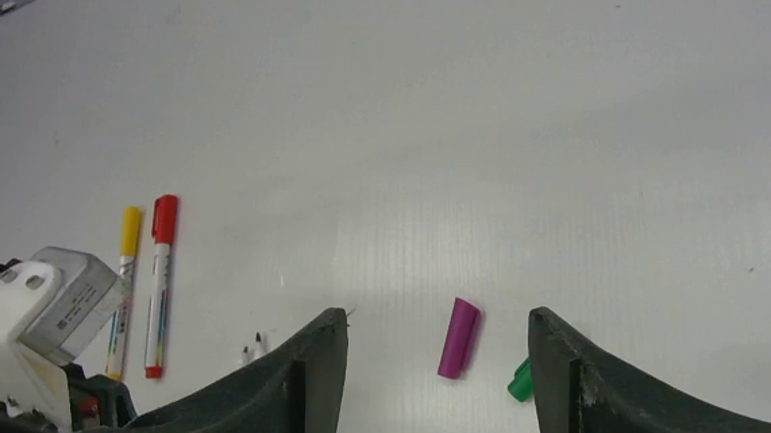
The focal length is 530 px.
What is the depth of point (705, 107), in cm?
25.9
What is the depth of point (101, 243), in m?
0.44
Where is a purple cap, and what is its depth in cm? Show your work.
Position in the image: (466, 316)
Endpoints: (450, 378), (468, 304)
Apparent size = sqrt((468 - 450)^2 + (378 - 304)^2) = 76 px
True size: about 4.0 cm
Distance = focal length * true size / apparent size = 530 * 4.0 / 76 = 27.9 cm
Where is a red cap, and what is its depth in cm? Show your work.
Position in the image: (166, 205)
Endpoints: (162, 244), (167, 194)
Apparent size = sqrt((167 - 162)^2 + (244 - 194)^2) = 50 px
True size: about 4.0 cm
Distance = focal length * true size / apparent size = 530 * 4.0 / 50 = 42.4 cm
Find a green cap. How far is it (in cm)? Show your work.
Position in the image: (520, 387)
Endpoints: (520, 364), (520, 401)
Apparent size = 401 - 364 = 37 px
True size: about 1.7 cm
Distance = focal length * true size / apparent size = 530 * 1.7 / 37 = 24.4 cm
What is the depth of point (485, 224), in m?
0.29
